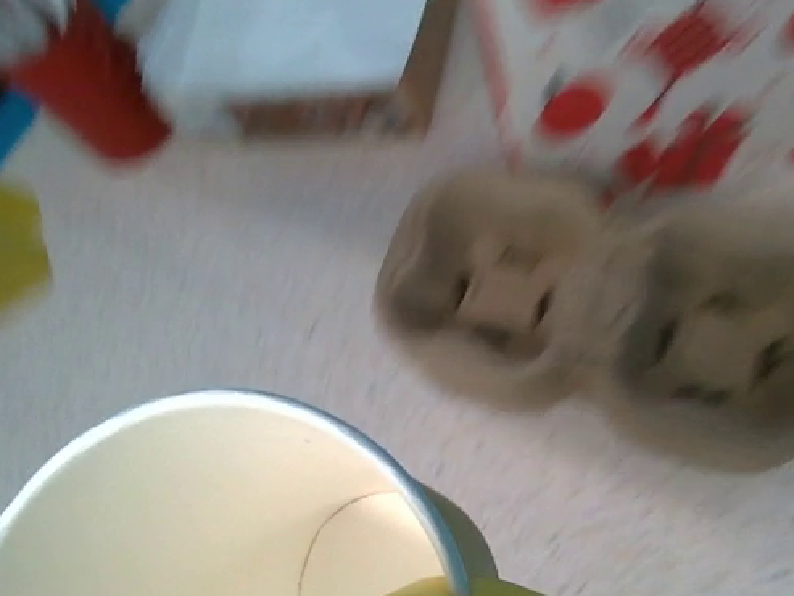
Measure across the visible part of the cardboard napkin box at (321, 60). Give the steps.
Physical size: about 23.1 cm
Edges: (140, 60), (445, 60)
Size in pixels = 445 - 140 = 305 px
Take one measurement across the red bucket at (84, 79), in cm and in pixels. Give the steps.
Physical size: about 7.5 cm
Edges: (68, 125), (134, 55)
Size in pixels = sqrt((134 - 68)^2 + (125 - 55)^2) = 96 px
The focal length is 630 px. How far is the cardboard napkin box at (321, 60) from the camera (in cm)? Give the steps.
Depth = focal length * physical size / size in pixels = 630 * 23.1 / 305 = 47.7 cm
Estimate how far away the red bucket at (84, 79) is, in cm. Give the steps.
Depth = focal length * physical size / size in pixels = 630 * 7.5 / 96 = 49.2 cm
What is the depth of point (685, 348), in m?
0.304
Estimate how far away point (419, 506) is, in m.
0.086
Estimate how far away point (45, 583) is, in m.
0.107
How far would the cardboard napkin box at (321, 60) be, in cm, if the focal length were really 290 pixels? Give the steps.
Depth = focal length * physical size / size in pixels = 290 * 23.1 / 305 = 22.0 cm
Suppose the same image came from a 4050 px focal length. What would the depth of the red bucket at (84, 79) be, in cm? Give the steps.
Depth = focal length * physical size / size in pixels = 4050 * 7.5 / 96 = 316.4 cm
